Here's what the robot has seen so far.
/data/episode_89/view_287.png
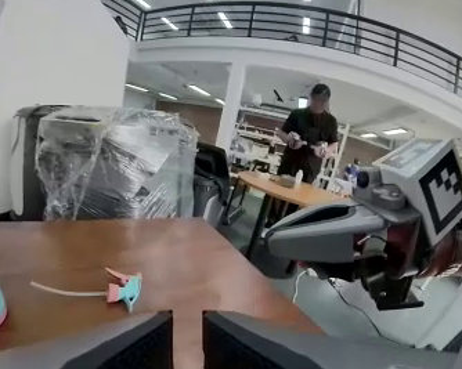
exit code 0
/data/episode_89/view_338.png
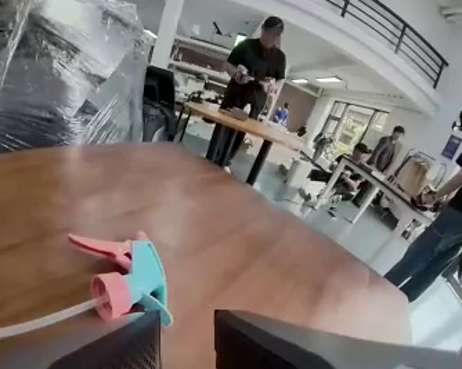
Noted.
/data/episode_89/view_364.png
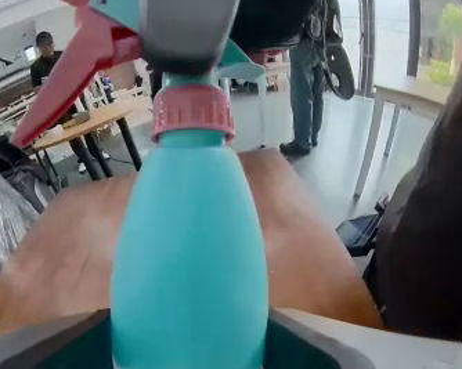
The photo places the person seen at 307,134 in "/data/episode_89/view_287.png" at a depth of 7.1 ft.
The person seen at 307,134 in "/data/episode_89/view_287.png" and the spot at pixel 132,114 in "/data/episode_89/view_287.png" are 6.2 ft apart.
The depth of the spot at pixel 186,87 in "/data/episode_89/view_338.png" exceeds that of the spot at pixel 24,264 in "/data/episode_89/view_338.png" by 11.1 ft.
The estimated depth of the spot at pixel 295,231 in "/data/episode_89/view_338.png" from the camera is 1.1 ft.
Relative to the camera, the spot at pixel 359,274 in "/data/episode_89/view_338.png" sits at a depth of 1.0 ft.
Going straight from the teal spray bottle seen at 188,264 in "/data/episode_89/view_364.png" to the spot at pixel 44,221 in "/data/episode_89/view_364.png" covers 1.7 ft.
